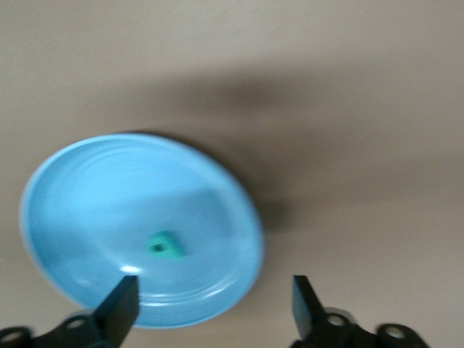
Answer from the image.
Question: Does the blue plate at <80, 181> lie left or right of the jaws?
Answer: left

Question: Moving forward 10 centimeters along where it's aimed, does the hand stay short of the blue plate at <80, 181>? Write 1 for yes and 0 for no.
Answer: 0

